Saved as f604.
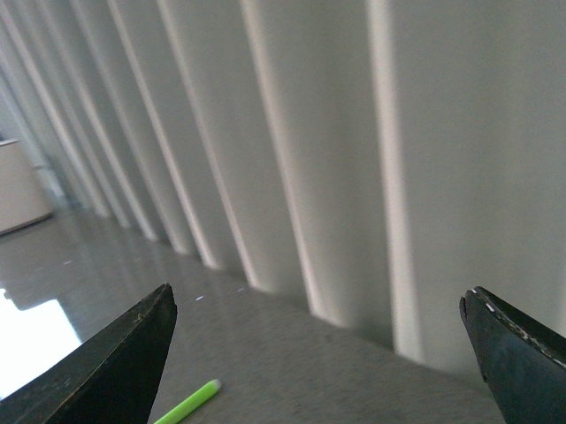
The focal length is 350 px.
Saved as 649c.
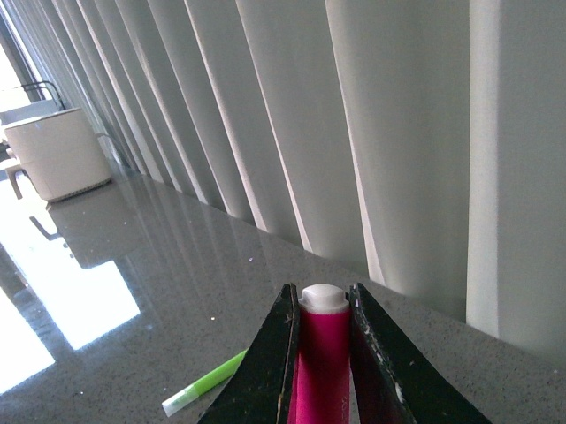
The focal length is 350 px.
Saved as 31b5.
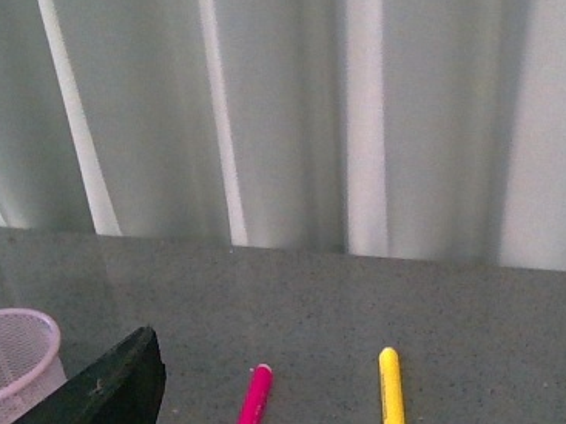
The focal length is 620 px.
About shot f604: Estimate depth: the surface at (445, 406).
approximately 0.364 m
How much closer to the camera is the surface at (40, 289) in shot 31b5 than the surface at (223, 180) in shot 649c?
0.129 m
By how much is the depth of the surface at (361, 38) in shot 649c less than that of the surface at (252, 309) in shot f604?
0.250 m
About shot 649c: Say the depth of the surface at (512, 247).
approximately 0.306 m
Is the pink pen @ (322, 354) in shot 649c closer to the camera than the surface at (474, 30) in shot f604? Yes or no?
yes
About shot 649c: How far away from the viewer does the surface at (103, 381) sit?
approximately 0.449 m
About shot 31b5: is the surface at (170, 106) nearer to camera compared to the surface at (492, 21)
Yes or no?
no
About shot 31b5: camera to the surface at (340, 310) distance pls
approximately 0.577 m
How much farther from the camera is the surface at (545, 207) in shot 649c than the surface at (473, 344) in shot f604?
0.190 m
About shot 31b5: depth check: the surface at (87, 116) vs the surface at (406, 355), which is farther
the surface at (87, 116)
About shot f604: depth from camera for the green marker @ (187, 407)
approximately 0.423 m
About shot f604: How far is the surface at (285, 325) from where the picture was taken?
approximately 0.535 m
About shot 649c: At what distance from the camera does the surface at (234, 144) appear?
approximately 0.630 m
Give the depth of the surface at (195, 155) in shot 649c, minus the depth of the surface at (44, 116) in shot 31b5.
0.162 m
